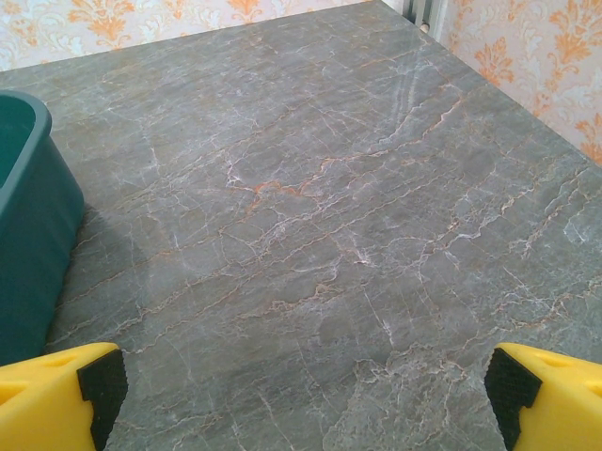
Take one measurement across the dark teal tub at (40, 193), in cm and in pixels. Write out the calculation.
Physical size ≈ 12.3 cm
Edge pixels: (41, 102), (41, 349)
Size in pixels = 349 - 102 = 247 px
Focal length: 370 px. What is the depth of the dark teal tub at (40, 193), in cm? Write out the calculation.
Depth = focal length * physical size / size in pixels = 370 * 12.3 / 247 = 18.4 cm
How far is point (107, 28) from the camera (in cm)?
37.0
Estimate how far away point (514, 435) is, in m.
0.083
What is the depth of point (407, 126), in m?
0.267
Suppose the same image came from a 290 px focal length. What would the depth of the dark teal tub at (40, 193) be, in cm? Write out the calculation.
Depth = focal length * physical size / size in pixels = 290 * 12.3 / 247 = 14.4 cm
